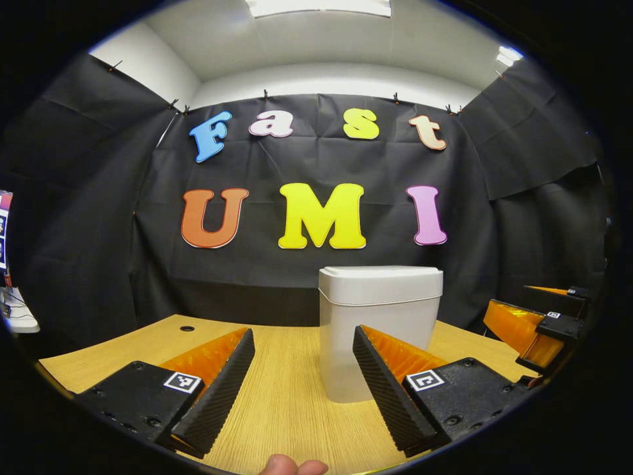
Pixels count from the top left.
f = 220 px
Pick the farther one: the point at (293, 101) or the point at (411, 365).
the point at (293, 101)
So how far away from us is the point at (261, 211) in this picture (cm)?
I'd say 79.2cm.
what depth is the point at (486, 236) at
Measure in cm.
Depth: 73.2cm.
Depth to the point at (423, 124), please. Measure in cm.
Estimated at 87.1cm.
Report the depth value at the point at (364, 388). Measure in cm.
About 24.1cm from the camera.
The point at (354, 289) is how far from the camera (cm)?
Maybe 25.1cm.
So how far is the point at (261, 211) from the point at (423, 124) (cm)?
About 98.3cm, straight-line.
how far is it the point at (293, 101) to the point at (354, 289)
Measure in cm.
I'd say 110.0cm.
